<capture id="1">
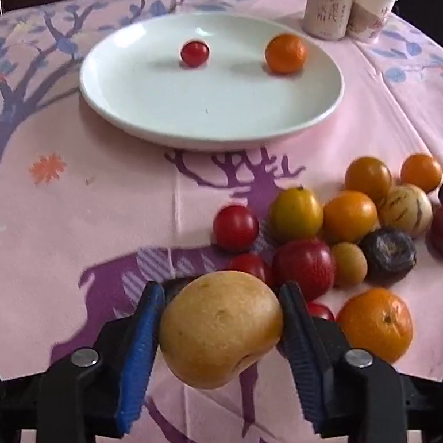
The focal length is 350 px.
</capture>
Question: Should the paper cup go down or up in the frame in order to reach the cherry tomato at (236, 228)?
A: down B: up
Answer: A

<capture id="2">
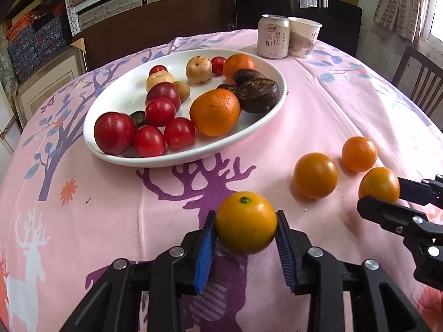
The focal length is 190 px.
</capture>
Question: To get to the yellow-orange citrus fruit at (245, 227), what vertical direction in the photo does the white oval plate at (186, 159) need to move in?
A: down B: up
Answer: A

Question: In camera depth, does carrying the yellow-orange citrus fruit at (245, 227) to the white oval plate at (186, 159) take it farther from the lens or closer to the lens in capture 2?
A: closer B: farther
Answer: B

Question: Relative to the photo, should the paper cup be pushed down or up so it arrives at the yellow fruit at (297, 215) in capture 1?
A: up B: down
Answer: B

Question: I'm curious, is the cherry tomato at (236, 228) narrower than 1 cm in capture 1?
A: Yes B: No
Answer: B

